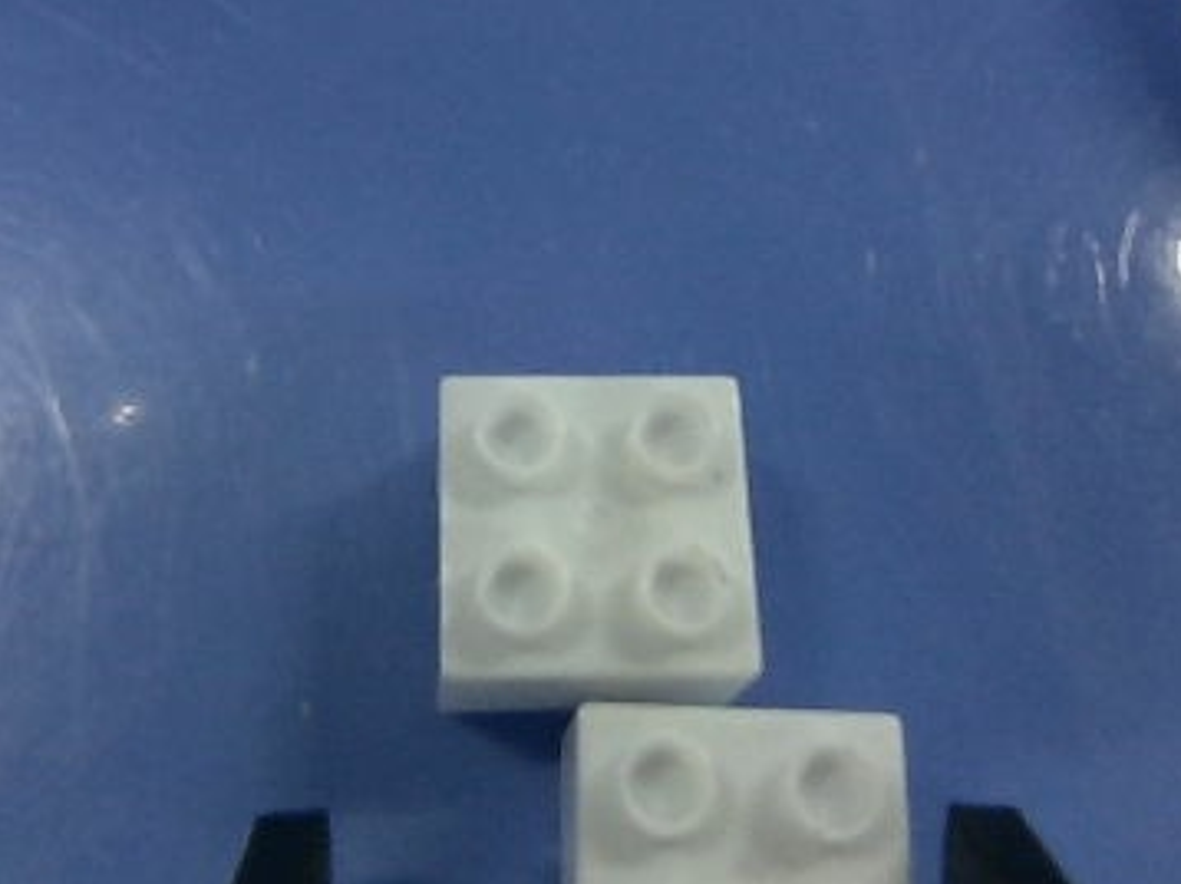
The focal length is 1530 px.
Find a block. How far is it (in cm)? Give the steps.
Pixel: (598, 572)
Endpoints: (600, 377), (600, 697)
Size in the image = 697 − 377 = 320 px
True size ≈ 3.3 cm
Depth = focal length × true size ÷ size in the image = 1530 × 3.3 ÷ 320 = 15.8 cm
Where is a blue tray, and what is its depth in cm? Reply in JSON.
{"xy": [87, 18], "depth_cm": 20.3}
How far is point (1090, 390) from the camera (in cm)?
18.8
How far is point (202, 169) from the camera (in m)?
0.195
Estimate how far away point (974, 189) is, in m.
0.199
